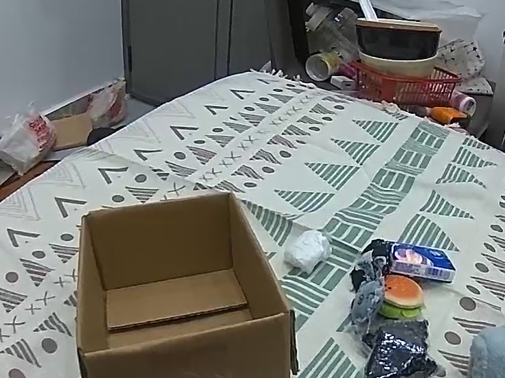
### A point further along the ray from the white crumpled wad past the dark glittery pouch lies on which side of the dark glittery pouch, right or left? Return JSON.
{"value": "right"}

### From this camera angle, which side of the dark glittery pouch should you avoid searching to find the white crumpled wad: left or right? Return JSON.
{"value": "right"}

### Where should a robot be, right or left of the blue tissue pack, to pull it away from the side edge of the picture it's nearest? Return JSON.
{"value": "left"}

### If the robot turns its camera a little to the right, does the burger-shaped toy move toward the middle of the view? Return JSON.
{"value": "yes"}

